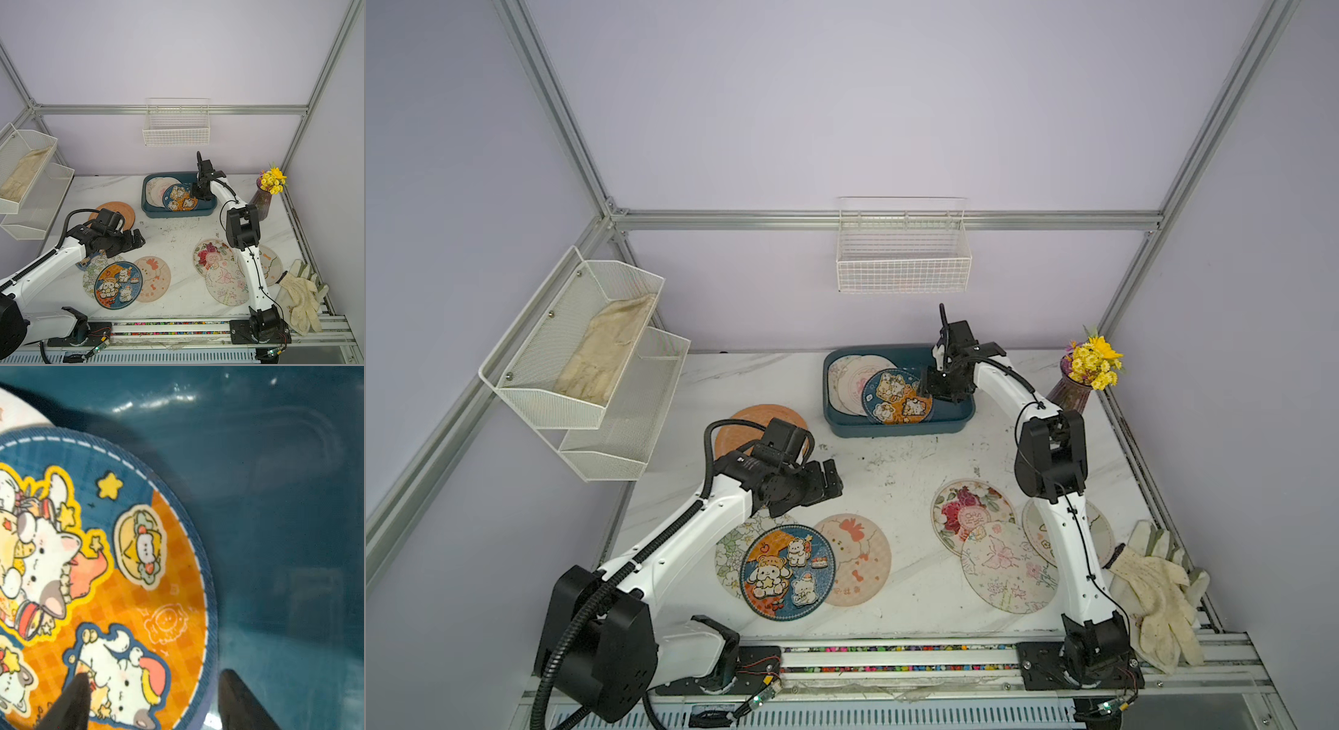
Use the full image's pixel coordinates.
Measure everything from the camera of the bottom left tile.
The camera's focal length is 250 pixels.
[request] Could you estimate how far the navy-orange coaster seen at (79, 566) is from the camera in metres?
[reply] 0.126 meters
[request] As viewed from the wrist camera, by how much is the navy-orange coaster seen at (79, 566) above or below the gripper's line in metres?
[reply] up: 0.023 meters
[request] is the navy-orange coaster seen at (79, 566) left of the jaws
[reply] yes
